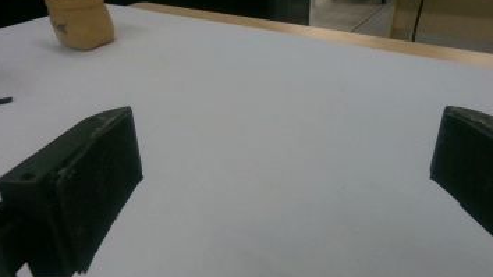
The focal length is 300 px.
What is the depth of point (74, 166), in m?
0.063
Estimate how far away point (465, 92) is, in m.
0.289
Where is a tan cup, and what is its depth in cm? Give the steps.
Position in the image: (77, 9)
Opposite edges: (53, 24), (104, 6)
Size in pixels = sqrt((104 - 53)**2 + (24 - 6)**2) = 54 px
Actual size ~ 7.3 cm
Depth = focal length * actual size / size in pixels = 300 * 7.3 / 54 = 40.6 cm
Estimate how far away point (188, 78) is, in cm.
34.5
